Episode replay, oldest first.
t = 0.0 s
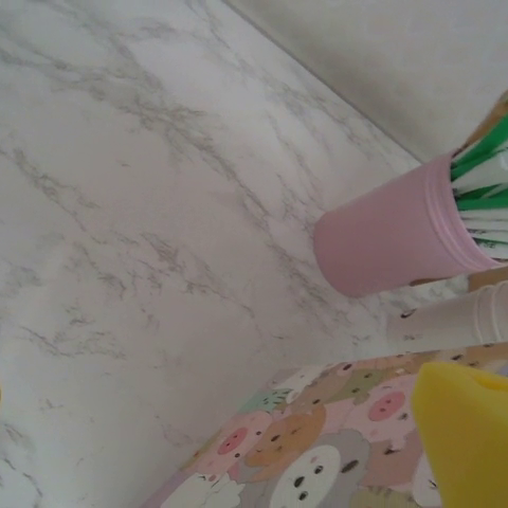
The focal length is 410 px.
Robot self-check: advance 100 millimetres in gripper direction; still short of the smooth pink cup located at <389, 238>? yes
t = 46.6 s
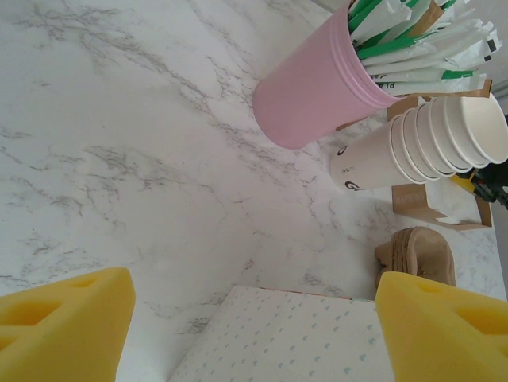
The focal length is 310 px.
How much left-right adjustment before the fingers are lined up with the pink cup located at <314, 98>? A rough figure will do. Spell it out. fifty-eight millimetres right
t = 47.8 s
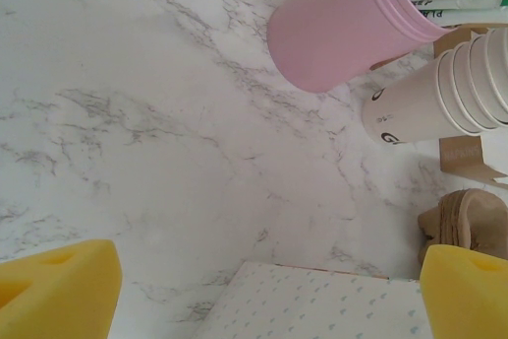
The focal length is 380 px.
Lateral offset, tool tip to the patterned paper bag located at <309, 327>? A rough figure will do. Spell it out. twenty millimetres right
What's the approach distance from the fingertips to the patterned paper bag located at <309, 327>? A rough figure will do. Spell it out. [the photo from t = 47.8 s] sixty-one millimetres
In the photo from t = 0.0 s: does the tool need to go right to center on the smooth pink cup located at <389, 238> yes
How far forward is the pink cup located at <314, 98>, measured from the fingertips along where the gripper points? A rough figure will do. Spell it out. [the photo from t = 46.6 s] two hundred sixty-one millimetres
